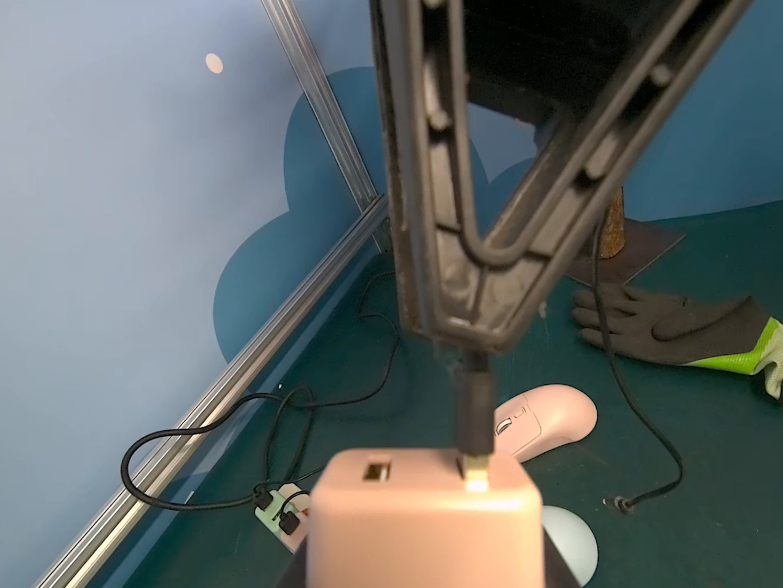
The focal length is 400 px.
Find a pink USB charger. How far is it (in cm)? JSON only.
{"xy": [427, 541], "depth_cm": 6.7}
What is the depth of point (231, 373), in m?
0.538
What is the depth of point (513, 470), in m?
0.076
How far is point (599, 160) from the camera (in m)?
0.066
